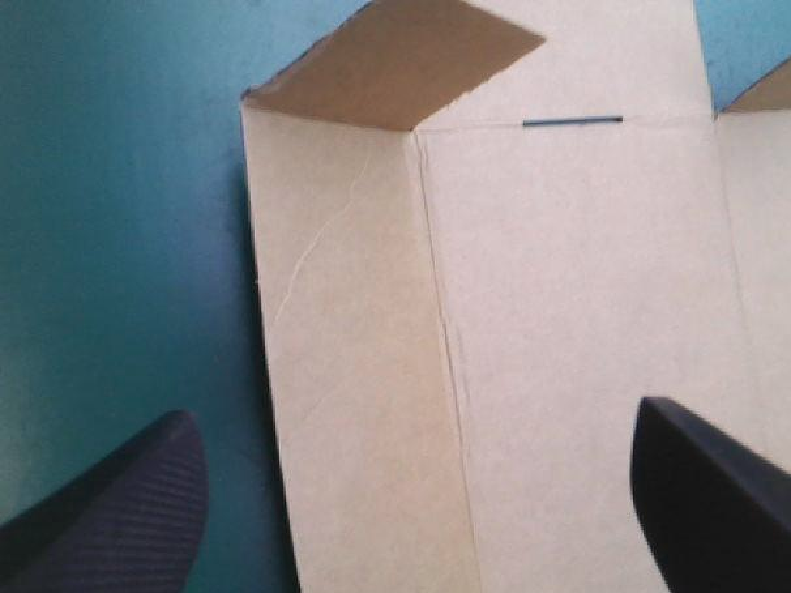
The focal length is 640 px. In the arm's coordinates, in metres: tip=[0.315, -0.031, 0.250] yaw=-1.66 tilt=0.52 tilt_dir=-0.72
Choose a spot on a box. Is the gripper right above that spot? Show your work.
Box: pixel (517, 235)
Spot straight below the gripper: (303, 380)
Gap right in the image ≈ 0.114 m
Gap up in the image ≈ 0.062 m
Image right, in the arm's axes = (cos(yaw), sin(yaw)) = (cos(-1.66), sin(-1.66)) = (-0.089, -0.996)
Image up, in the arm's axes = (-sin(yaw), cos(yaw)) = (0.996, -0.089)
Move = gap right × image right + gap up × image up = 0.114 × (-0.089, -0.996) + 0.062 × (0.996, -0.089) = (0.052, -0.119) m
Target = tip + move = (0.315, -0.031) + (0.052, -0.119) = (0.367, -0.150) m
Distance to move = √(0.052² + (-0.119)²) = 0.130 m
Lined up (within 0.02 m)? 0.130 ≥ 0.02, so no
